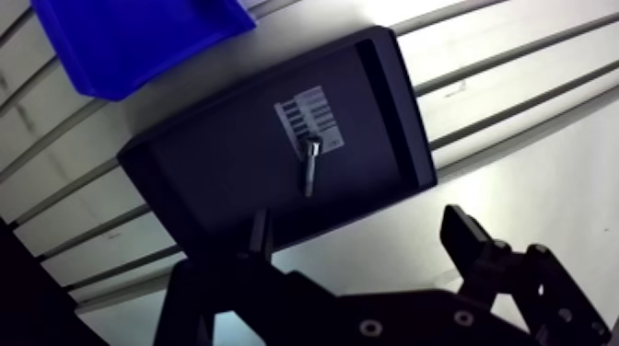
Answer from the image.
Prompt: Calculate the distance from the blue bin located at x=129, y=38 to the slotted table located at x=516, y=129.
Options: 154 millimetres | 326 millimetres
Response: 326 millimetres

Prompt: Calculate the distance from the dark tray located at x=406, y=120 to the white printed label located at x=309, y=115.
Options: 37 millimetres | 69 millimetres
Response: 69 millimetres

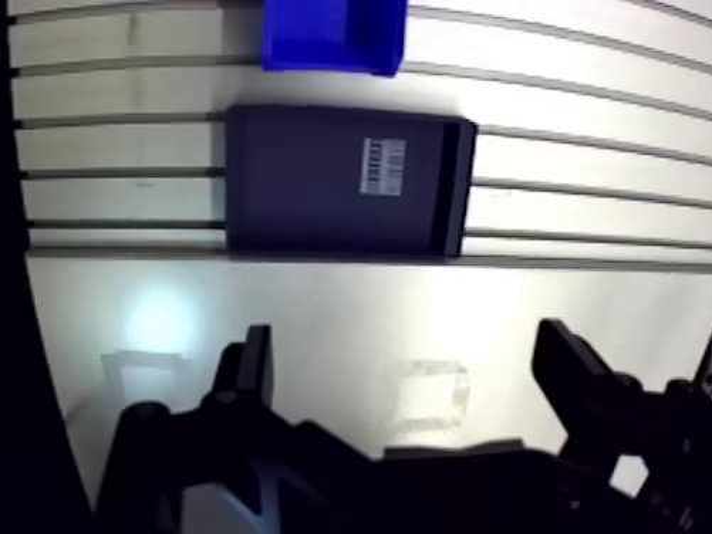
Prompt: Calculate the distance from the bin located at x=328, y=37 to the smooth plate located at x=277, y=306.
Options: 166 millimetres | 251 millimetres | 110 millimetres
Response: 251 millimetres

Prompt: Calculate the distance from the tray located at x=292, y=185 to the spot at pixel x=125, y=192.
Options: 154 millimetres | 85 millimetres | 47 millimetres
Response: 154 millimetres

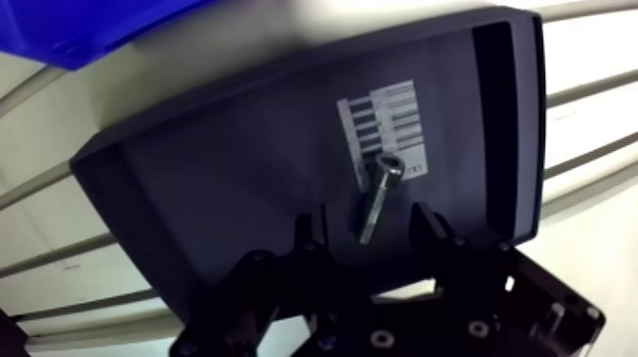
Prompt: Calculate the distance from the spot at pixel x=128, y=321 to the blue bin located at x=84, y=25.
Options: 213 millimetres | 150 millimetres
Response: 213 millimetres

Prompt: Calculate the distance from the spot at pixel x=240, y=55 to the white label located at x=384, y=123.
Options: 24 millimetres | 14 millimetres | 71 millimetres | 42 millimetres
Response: 71 millimetres

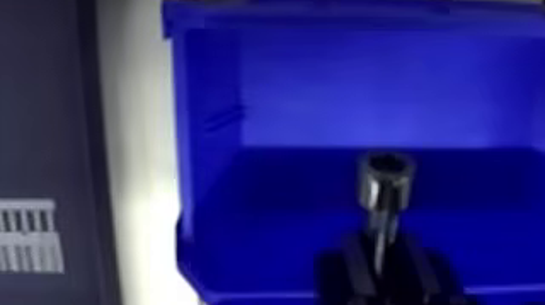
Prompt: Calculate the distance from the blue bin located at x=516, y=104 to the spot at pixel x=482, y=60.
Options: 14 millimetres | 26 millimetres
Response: 26 millimetres

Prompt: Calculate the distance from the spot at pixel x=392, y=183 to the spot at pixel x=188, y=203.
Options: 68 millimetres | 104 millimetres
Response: 104 millimetres

